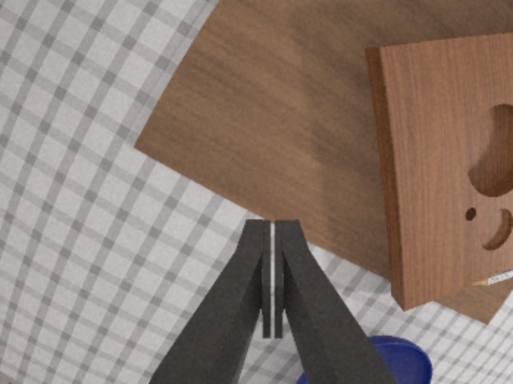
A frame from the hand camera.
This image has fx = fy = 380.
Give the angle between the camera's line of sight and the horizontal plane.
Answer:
About 71 degrees.
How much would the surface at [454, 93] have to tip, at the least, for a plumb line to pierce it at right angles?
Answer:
About 0 degrees.
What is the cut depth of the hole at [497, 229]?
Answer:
About 0.4 centimeters.
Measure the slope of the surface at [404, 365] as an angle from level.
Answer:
About 37 degrees.
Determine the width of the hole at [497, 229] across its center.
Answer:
About 2.8 centimeters.
